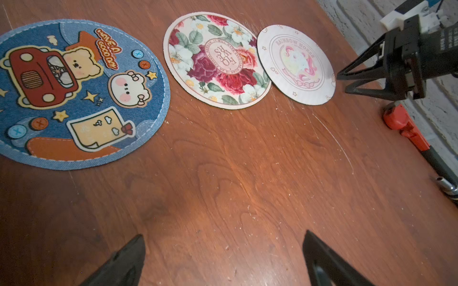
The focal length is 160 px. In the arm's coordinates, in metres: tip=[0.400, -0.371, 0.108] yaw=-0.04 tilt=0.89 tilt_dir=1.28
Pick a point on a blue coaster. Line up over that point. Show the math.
Blue coaster: at (85, 94)
Going straight down, the gripper lands at: (202, 227)
Error right in the picture ~ -0.140 m
Error up in the picture ~ 0.129 m
Picture right, in the arm's axes = (cos(yaw), sin(yaw)) = (cos(-0.04), sin(-0.04)) = (0.999, -0.040)
Picture up, in the arm's axes = (-sin(yaw), cos(yaw)) = (0.040, 0.999)
Move = error right * picture right + error up * picture up = -0.140 * (0.999, -0.040) + 0.129 * (0.040, 0.999) = (-0.135, 0.134) m
Target = tip + move = (0.400, -0.371) + (-0.135, 0.134) = (0.265, -0.237) m
Distance to move = sqrt((-0.135)**2 + 0.134**2) = 0.190 m
Already lined up (within 0.02 m)? 0.190 >= 0.02, so no
